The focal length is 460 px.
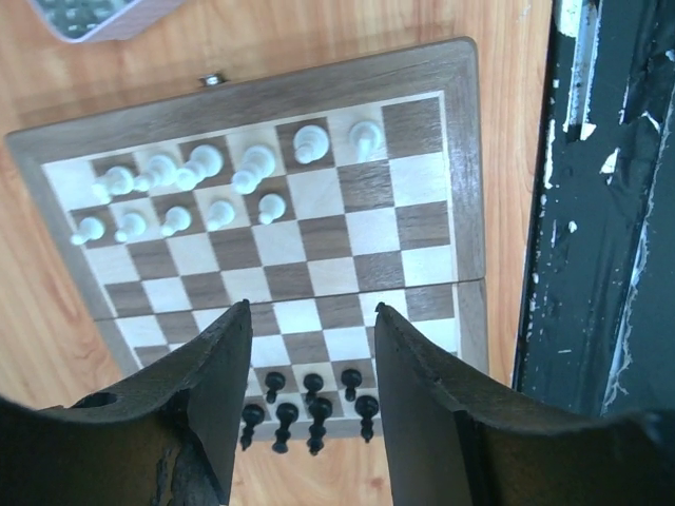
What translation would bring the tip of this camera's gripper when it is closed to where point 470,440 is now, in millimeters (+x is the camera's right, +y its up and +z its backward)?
(26, -6, 89)

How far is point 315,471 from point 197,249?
26.8 centimetres

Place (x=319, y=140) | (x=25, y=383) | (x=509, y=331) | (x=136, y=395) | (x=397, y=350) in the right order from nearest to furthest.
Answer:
(x=136, y=395), (x=397, y=350), (x=319, y=140), (x=509, y=331), (x=25, y=383)

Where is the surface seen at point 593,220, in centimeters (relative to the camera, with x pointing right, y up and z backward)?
(16.5, 2.1, -30.1)

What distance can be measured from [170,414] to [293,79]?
0.721ft

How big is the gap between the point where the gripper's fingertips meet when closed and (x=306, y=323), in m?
0.180

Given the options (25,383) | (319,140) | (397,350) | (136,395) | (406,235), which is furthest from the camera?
(25,383)

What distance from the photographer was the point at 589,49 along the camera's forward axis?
255mm

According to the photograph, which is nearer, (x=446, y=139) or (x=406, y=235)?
(x=446, y=139)

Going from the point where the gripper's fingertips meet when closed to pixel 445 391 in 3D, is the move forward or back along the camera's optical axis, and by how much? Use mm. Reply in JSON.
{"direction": "back", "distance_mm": 69}

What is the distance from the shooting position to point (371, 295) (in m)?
0.310

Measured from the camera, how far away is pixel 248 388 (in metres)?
0.362

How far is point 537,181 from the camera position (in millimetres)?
294

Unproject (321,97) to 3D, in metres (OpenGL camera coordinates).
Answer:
(-0.009, 0.086, -0.253)

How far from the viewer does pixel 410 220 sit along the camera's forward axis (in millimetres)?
282

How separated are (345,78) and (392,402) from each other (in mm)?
188

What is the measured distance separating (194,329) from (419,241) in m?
0.177

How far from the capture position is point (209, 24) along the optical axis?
261 millimetres

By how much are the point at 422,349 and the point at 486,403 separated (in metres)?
0.030

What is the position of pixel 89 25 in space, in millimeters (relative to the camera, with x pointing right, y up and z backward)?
(-131, 120, -233)

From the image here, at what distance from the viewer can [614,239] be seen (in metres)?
0.306

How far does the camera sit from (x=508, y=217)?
0.996 ft

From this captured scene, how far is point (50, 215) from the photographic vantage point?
301mm

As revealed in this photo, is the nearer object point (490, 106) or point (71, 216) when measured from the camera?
point (490, 106)

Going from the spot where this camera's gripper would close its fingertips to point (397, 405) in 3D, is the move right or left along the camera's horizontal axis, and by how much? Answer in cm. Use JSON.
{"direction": "right", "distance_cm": 2.2}

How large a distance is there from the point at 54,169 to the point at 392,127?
0.215 meters

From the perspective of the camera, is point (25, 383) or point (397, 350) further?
point (25, 383)
